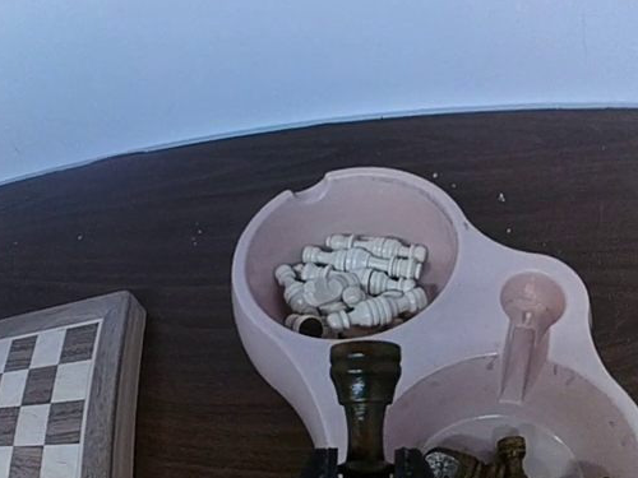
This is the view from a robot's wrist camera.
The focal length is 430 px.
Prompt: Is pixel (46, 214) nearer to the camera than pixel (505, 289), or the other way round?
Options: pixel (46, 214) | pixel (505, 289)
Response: pixel (505, 289)

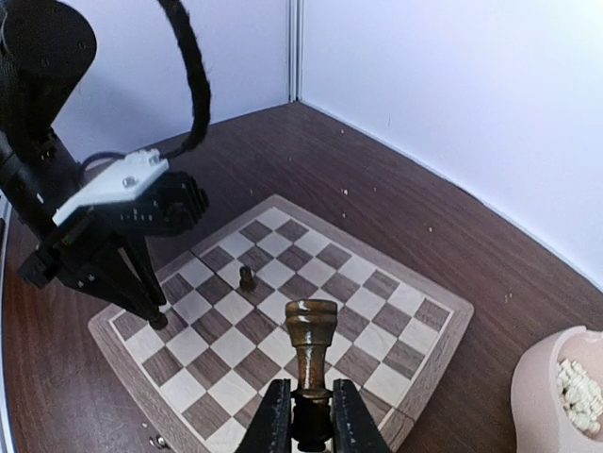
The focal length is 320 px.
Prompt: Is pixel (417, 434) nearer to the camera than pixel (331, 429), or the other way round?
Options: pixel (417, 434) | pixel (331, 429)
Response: pixel (331, 429)

